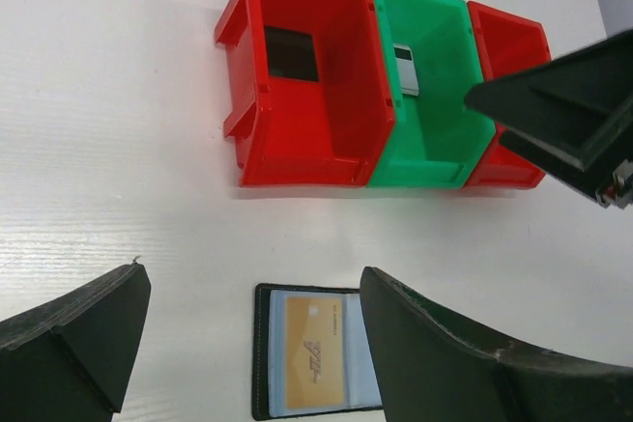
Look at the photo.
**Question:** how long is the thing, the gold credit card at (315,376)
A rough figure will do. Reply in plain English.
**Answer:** It's about 87 millimetres long.

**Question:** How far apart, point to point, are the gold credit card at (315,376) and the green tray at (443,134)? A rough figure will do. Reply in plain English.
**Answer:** Roughly 267 millimetres in a straight line.

